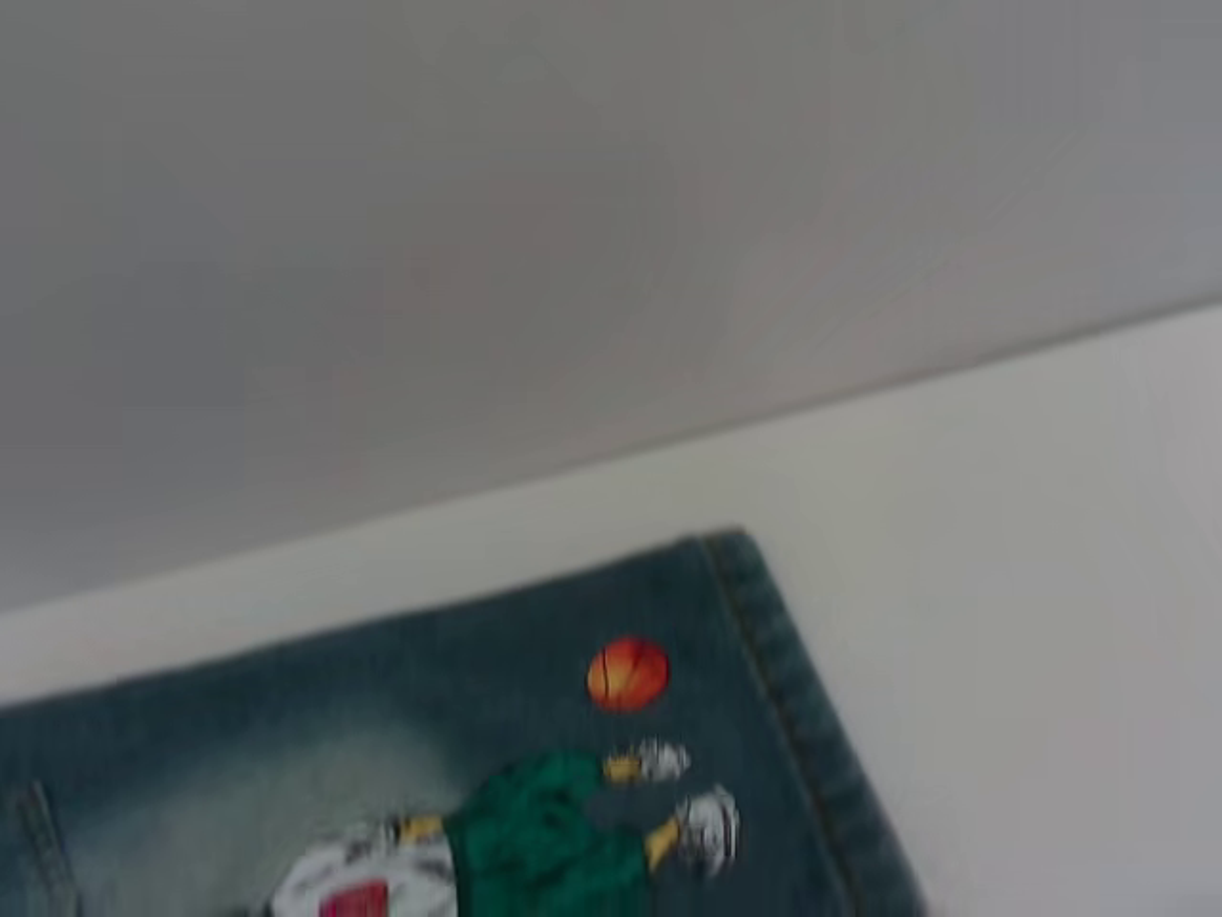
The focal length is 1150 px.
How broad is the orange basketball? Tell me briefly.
About 2.7 centimetres across.
